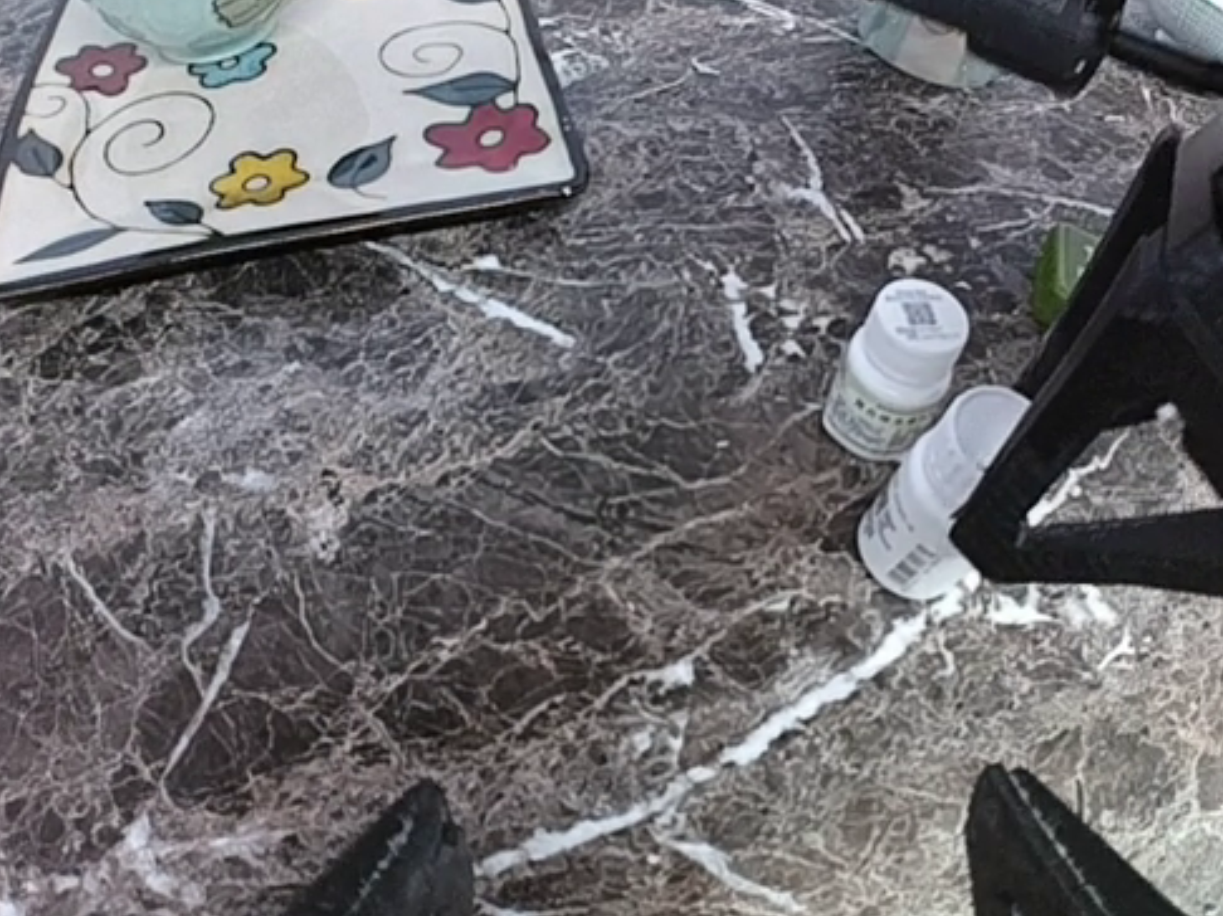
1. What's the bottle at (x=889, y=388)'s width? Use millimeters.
It measures about 29 millimeters.
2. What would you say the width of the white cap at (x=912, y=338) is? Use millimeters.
Somewhere near 24 millimeters.
